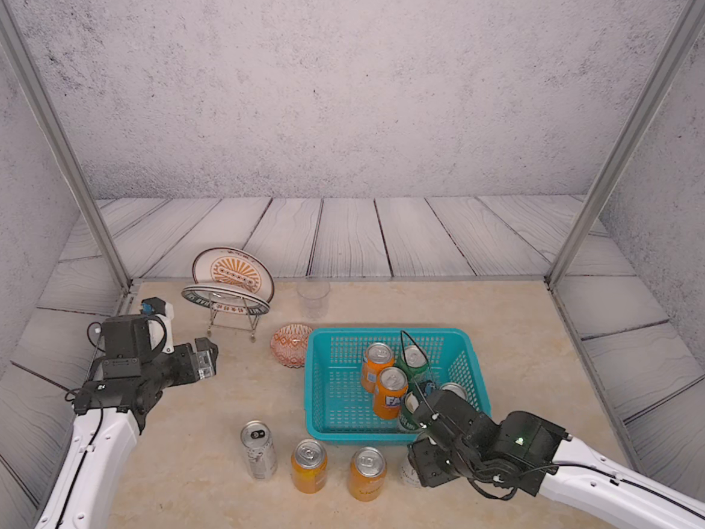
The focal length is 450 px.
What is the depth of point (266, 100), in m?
0.909
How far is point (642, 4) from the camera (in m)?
0.789
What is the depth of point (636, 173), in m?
0.953
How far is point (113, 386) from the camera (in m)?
0.568
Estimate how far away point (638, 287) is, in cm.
95.0
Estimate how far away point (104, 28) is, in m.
0.813
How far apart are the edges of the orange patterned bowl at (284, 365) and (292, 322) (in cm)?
10.3
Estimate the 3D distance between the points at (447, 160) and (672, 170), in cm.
41.4
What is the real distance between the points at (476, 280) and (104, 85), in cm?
99.4
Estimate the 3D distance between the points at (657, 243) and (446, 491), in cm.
64.4
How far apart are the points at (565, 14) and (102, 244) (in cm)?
109.4
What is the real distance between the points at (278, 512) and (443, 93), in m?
0.871
